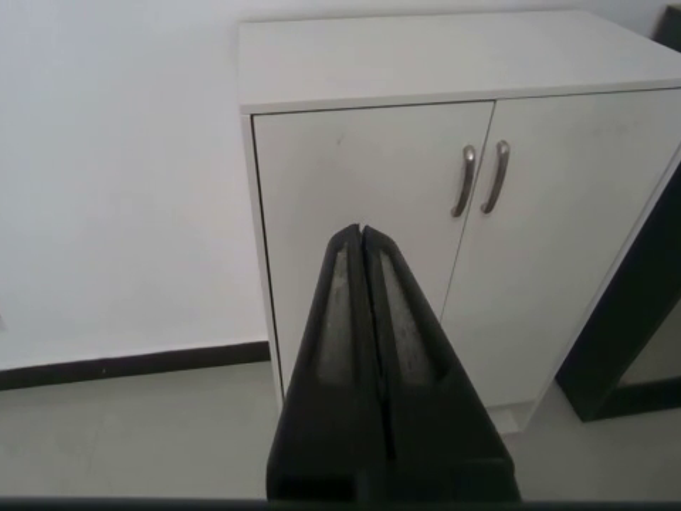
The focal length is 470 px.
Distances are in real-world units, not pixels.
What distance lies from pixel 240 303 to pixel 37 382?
486 mm

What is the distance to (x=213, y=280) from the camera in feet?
2.898

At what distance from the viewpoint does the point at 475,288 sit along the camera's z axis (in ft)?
2.075

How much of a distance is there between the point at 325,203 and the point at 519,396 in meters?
0.604

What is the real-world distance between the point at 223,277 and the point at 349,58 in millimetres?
519

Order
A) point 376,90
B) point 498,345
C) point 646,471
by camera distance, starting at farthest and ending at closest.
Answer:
point 646,471 > point 498,345 > point 376,90

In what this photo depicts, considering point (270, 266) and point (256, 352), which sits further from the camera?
point (256, 352)

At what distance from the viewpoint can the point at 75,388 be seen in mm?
981

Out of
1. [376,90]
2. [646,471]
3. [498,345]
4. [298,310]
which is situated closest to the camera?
[376,90]

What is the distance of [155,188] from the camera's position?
73.6 cm

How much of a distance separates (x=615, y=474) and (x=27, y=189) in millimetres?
1182

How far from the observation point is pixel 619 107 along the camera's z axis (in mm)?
485

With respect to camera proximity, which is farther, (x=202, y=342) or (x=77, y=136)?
(x=202, y=342)

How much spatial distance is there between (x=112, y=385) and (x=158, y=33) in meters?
0.741

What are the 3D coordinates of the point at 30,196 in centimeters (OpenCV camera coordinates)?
(-48.7, -9.2, 70.8)

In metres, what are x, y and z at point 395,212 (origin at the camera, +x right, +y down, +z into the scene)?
(0.059, -0.047, 0.513)

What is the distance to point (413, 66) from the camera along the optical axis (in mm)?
485

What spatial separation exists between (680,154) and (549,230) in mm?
159

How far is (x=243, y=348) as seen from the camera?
101.8 cm

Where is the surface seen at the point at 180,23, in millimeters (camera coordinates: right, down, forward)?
(-209, -302, 599)

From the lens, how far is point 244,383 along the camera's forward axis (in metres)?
1.011

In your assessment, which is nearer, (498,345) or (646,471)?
(498,345)

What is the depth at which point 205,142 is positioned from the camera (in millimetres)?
703
